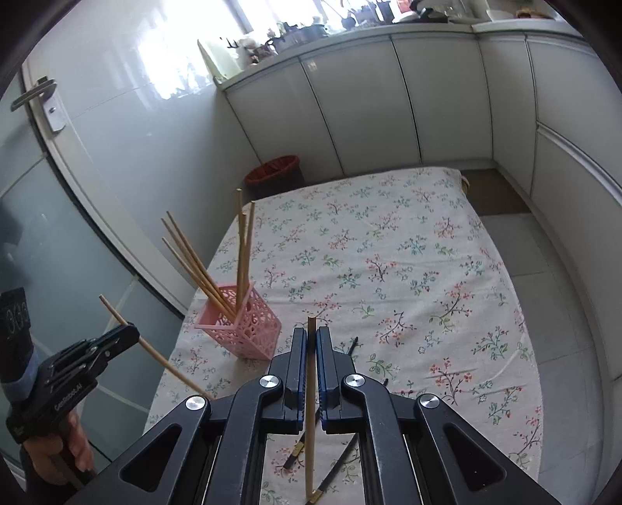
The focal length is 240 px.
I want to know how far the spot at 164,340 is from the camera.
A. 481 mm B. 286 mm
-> A.
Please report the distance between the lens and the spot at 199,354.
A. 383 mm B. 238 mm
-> A.
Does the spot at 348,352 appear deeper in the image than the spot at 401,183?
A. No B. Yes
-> A.
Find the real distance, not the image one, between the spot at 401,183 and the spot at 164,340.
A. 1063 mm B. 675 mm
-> B.
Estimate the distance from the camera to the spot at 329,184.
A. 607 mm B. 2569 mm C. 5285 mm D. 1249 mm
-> A.
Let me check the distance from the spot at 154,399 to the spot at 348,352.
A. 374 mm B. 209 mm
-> A.
